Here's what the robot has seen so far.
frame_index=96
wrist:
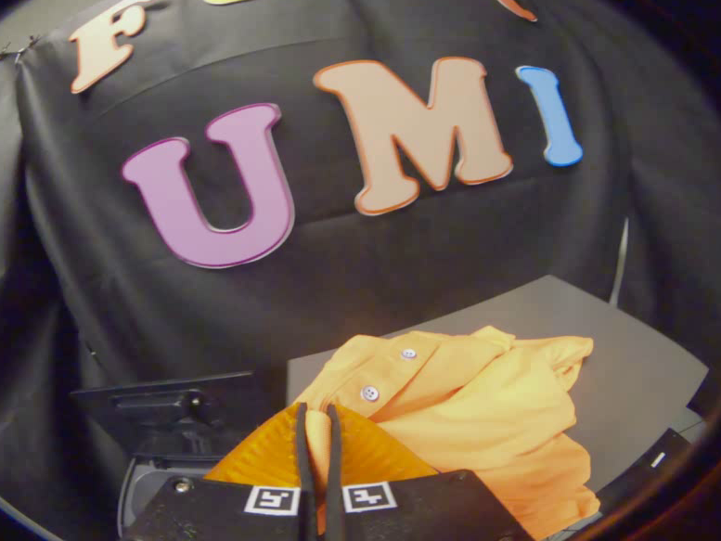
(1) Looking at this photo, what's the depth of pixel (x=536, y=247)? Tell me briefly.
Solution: Along the camera's viewing axis, pixel (x=536, y=247) is 59.4 centimetres out.
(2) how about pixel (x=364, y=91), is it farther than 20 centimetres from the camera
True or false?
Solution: True.
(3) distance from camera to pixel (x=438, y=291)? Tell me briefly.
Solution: The depth of pixel (x=438, y=291) is 57.9 centimetres.
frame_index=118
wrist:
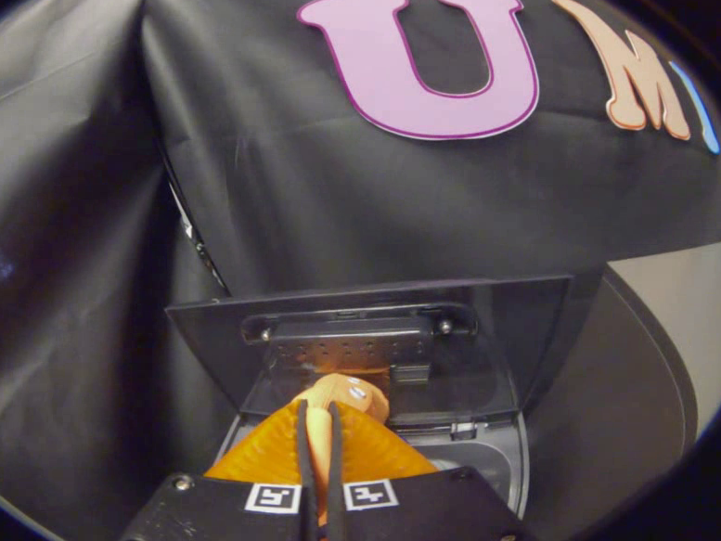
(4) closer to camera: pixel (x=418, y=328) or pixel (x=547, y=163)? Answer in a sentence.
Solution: Between pixel (x=418, y=328) and pixel (x=547, y=163), the lens is nearest to pixel (x=418, y=328).
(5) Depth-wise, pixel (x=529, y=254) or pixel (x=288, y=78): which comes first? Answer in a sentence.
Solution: Comparing pixel (x=529, y=254) with pixel (x=288, y=78), the nearer to the camera is pixel (x=288, y=78).
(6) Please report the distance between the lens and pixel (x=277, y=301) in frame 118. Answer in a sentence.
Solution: Judging by eye, pixel (x=277, y=301) in frame 118 is 23.2 centimetres from the camera.
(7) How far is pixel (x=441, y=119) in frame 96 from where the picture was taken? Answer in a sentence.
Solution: In camera coordinates, pixel (x=441, y=119) in frame 96 has a depth of 44.8 centimetres.
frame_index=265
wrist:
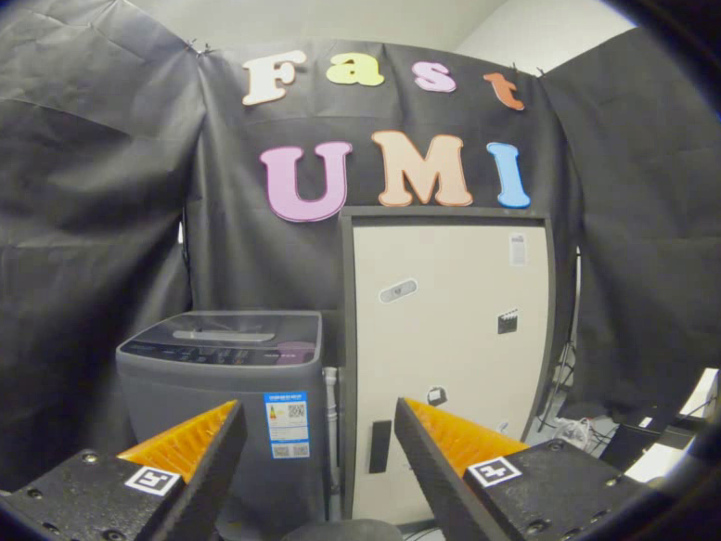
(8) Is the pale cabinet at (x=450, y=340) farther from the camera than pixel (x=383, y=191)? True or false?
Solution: False.
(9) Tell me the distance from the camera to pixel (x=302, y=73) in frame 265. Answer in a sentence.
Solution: Pixel (x=302, y=73) in frame 265 lies at roughly 87.7 centimetres from the camera.
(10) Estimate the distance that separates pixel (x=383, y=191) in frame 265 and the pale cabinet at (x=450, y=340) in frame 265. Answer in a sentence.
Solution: Measured in 3D, the distance from pixel (x=383, y=191) in frame 265 to the pale cabinet at (x=450, y=340) in frame 265 is 66.0 centimetres.
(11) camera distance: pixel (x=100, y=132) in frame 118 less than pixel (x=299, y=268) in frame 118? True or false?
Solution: True.
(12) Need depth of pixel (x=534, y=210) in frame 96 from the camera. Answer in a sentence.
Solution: The camera is separated from pixel (x=534, y=210) in frame 96 by 55.9 centimetres.
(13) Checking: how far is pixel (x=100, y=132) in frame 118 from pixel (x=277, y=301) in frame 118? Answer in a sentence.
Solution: distance from pixel (x=100, y=132) in frame 118 to pixel (x=277, y=301) in frame 118 is roughly 30.3 centimetres
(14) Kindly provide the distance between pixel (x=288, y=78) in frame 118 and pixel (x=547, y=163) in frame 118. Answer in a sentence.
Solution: The direct distance between pixel (x=288, y=78) in frame 118 and pixel (x=547, y=163) in frame 118 works out to 35.4 centimetres.
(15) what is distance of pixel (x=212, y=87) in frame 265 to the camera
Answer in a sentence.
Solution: Pixel (x=212, y=87) in frame 265 lies at roughly 81.1 centimetres from the camera.
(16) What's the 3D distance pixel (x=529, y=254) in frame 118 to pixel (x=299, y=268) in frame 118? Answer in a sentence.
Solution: The real-world distance between pixel (x=529, y=254) in frame 118 and pixel (x=299, y=268) in frame 118 is approximately 34.9 centimetres.
